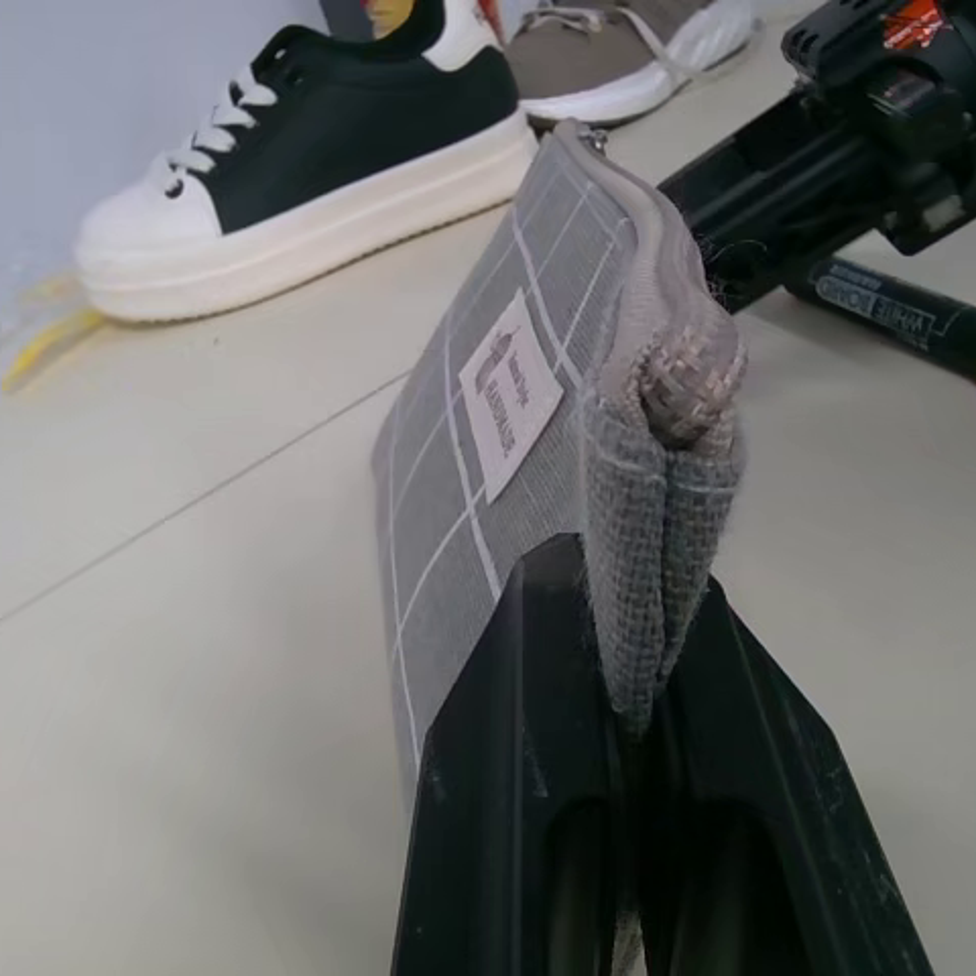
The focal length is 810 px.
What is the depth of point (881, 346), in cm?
25.3
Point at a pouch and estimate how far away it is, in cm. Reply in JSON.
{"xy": [501, 409], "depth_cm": 14.4}
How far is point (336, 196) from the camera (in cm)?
40.7
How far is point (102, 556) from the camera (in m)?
0.26
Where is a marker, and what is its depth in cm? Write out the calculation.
Position in the image: (950, 338)
Edges: (941, 367), (966, 303)
Apparent span = √((966 - 941)² + (367 - 303)²) = 69 px
Actual span ≈ 1.9 cm
Distance = focal length · actual span / apparent span = 810 · 1.9 / 69 = 22.3 cm
